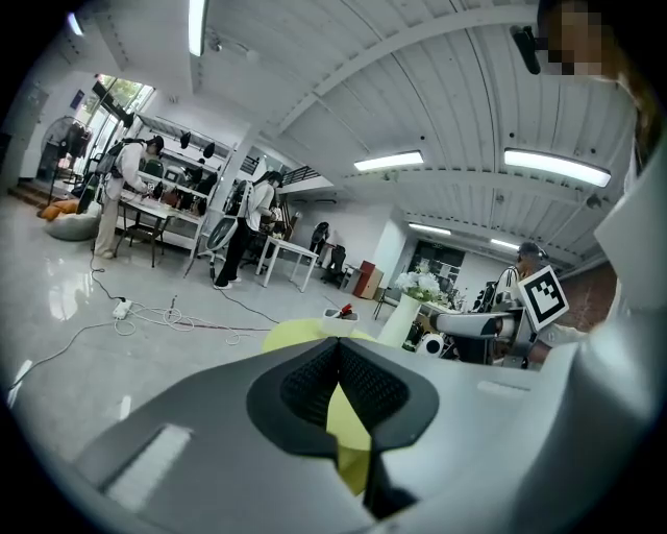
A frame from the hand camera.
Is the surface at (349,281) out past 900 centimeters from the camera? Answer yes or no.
No
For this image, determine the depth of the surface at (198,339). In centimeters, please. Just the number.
86
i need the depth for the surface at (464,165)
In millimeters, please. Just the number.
1761
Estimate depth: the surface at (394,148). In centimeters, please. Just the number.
218
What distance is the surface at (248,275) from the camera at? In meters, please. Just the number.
2.51
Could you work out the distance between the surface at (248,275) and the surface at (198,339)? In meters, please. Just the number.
1.76
